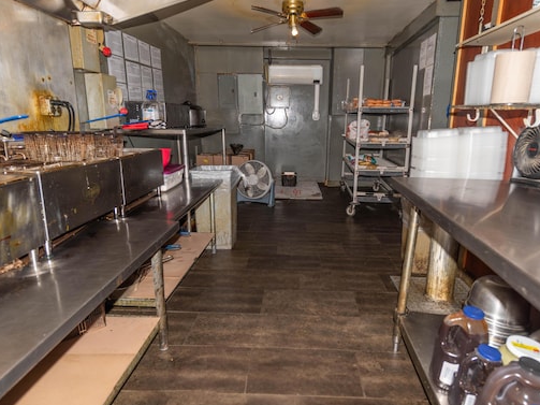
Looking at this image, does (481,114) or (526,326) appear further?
(481,114)

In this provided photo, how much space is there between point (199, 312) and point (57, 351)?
34.1 inches

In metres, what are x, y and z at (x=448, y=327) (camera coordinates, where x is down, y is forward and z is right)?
(0.45, 1.17, 0.64)

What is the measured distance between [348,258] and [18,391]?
227 cm

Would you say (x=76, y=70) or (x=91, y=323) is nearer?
(x=91, y=323)

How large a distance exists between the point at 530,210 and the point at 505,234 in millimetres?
344

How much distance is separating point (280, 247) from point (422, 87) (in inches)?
98.8

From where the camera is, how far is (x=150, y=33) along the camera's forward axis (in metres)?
3.72

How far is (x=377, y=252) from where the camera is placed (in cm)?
293

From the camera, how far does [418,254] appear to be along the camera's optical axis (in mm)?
2517

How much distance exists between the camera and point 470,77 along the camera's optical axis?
173 cm

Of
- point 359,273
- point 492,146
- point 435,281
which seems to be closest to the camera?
point 492,146

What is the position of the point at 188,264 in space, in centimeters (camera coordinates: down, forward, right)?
(41, 221, -53)

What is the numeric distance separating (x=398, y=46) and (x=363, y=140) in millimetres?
1717

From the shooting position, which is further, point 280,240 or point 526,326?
point 280,240

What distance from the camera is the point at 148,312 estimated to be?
2100mm

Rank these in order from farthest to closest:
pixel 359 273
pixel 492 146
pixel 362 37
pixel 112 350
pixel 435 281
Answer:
pixel 362 37
pixel 359 273
pixel 435 281
pixel 492 146
pixel 112 350

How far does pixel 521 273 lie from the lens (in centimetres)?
60

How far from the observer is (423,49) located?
3.65m

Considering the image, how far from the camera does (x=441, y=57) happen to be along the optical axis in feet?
10.6

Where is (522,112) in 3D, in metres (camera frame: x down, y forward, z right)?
(-0.50, 1.74, 1.39)

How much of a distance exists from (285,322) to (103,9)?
2.50 m

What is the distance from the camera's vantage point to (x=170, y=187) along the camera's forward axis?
2266 millimetres
